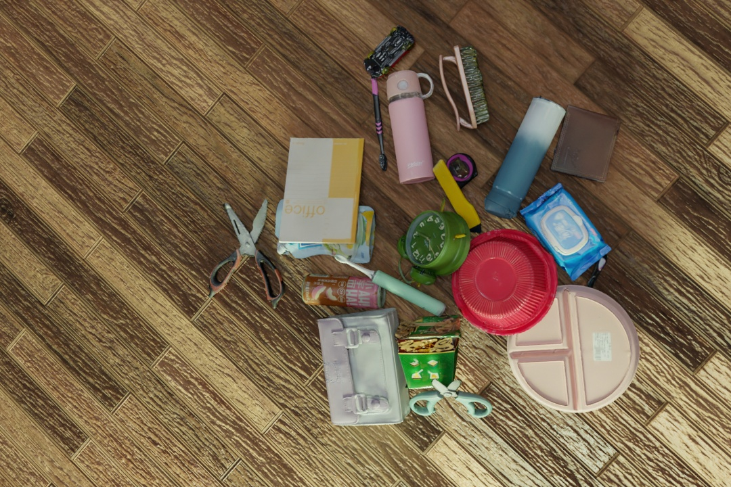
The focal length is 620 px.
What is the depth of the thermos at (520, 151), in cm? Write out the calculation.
Edges: (552, 101), (497, 216)
True span parallel to the image plane: about 22.7 cm
Apparent span = sqrt((552 - 497)^2 + (216 - 101)^2) = 127 px
Distance = focal length * true span / apparent span = 620 * 22.7 / 127 = 110.8 cm
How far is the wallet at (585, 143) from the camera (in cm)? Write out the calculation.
Edges: (594, 111), (577, 176)
True span parallel to the image plane: about 11.9 cm
Apparent span = sqrt((594 - 577)^2 + (176 - 111)^2) = 67 px
Distance = focal length * true span / apparent span = 620 * 11.9 / 67 = 110.1 cm
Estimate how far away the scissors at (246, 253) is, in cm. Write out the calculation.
Edges: (266, 200), (266, 298)
True span parallel to the image plane: about 18.7 cm
Apparent span = 298 - 200 = 98 px
Distance = focal length * true span / apparent span = 620 * 18.7 / 98 = 118.3 cm
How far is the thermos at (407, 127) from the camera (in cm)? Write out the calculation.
Edges: (409, 70), (410, 183)
True span parallel to the image plane: about 20.7 cm
Apparent span = sqrt((410 - 409)^2 + (183 - 70)^2) = 113 px
Distance = focal length * true span / apparent span = 620 * 20.7 / 113 = 113.6 cm
